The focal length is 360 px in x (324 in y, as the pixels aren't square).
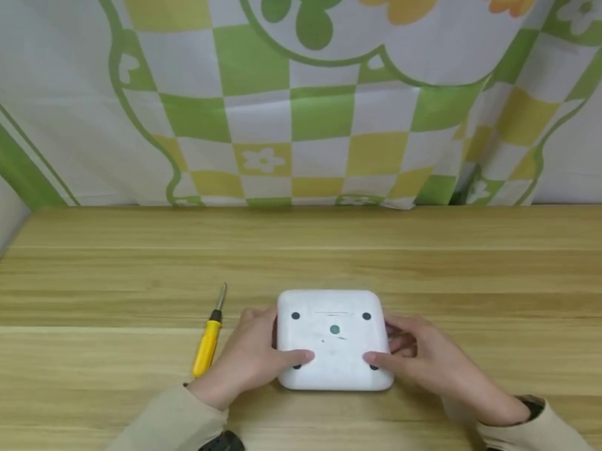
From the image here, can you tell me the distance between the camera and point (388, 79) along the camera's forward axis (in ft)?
1.32

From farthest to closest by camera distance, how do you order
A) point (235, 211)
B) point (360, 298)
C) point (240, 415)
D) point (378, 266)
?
point (235, 211) > point (378, 266) > point (360, 298) > point (240, 415)

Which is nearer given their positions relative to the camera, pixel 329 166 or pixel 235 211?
pixel 329 166

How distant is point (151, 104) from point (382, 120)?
26.8 cm

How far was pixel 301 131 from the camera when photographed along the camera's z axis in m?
0.44

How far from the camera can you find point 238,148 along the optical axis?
1.470 ft

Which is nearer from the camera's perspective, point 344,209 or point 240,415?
point 240,415

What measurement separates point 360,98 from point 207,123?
0.583ft

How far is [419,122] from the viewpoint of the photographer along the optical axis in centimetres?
44.7

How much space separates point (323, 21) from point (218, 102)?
0.13 m

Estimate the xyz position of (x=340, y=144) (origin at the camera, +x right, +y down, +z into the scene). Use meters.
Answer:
(0.049, -0.113, 0.461)

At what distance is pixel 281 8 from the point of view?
1.105 ft

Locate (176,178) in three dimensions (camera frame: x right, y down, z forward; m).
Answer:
(-0.181, -0.076, 0.512)

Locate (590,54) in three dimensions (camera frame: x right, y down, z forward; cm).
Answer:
(31.1, -20.5, 42.0)

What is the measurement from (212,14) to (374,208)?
0.40 metres

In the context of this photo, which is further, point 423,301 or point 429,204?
point 429,204

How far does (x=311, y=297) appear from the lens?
1.486ft

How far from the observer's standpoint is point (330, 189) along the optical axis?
53.4 cm

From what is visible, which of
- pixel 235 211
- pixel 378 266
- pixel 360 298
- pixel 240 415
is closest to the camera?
pixel 240 415

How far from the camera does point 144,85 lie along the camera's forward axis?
0.38m

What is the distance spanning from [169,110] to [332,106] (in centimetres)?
18.5

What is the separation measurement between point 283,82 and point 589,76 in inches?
13.78

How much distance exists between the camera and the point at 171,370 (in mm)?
404
